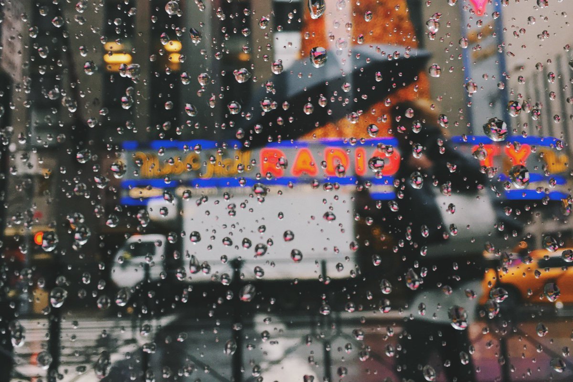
The dark umbrella appears at a camera distance of 2.45 m.
The estimated length of the dark umbrella is 1.00 m.
